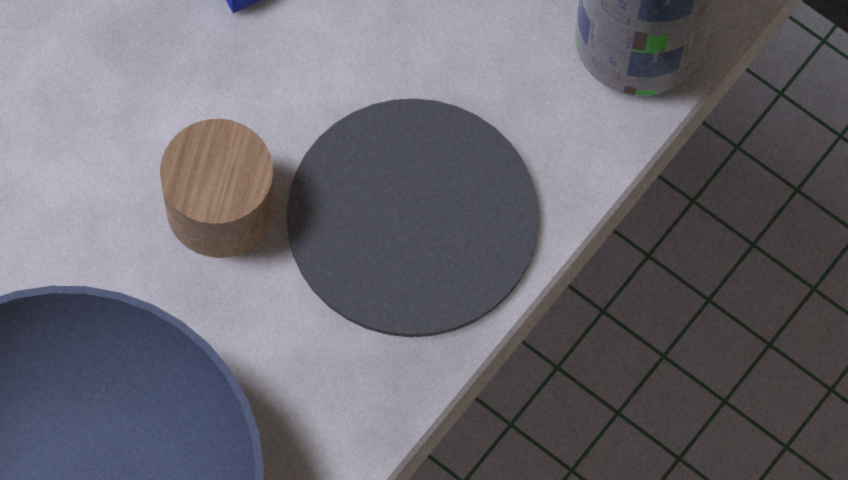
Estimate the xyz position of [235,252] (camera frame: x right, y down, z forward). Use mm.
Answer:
(-74, 5, 1257)

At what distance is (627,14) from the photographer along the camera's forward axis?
121.4 cm

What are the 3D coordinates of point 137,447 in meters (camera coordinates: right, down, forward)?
(-0.110, 0.080, 1.227)

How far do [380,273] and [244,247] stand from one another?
0.179ft

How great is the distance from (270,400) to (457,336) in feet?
0.254

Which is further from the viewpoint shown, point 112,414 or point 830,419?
point 830,419

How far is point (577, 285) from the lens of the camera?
2.169 meters

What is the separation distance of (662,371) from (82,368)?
38.18 inches

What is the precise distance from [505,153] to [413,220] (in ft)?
0.153

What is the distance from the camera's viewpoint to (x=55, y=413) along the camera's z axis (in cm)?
123.1

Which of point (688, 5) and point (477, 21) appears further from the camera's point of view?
point (477, 21)

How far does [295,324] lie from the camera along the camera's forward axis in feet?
4.105

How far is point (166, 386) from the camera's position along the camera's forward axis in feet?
3.996

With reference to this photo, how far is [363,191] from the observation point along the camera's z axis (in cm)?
126.7

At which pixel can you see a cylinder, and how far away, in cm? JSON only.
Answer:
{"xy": [218, 187], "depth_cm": 122.9}

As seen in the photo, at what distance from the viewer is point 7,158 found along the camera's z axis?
127.3 cm

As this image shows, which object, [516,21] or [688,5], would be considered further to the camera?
[516,21]

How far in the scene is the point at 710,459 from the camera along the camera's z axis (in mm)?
2128
